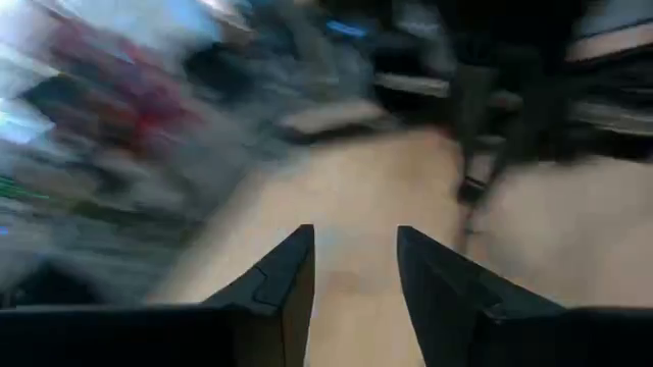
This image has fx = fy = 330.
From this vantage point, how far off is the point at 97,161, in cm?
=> ~244.9 cm
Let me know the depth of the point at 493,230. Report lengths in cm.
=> ~37.4 cm
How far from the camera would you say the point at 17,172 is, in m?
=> ~2.218 m
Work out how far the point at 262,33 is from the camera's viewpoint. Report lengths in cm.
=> ~277.9 cm
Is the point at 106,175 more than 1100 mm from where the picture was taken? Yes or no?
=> yes
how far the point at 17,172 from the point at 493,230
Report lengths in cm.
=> ~294.8 cm
